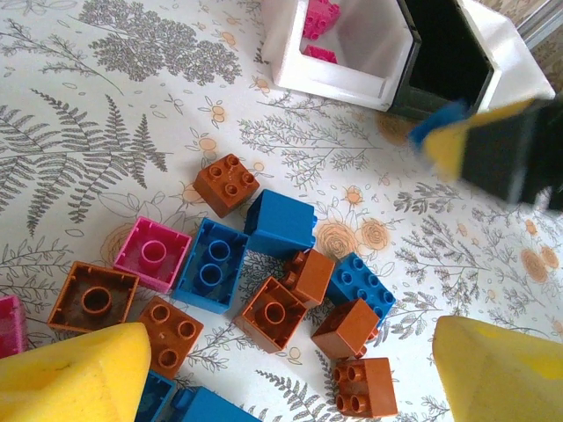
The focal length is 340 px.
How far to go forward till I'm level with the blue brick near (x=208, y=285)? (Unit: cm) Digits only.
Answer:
8.7
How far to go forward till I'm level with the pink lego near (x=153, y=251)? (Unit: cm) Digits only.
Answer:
9.5
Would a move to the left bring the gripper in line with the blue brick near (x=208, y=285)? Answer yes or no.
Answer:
Yes
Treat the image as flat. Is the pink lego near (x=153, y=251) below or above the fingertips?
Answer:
Above
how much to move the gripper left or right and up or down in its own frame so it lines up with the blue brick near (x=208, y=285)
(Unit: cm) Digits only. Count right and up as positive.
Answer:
(-4.5, -5.0)
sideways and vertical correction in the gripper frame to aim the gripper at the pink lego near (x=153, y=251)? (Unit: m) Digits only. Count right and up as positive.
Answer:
(-0.076, -0.033)
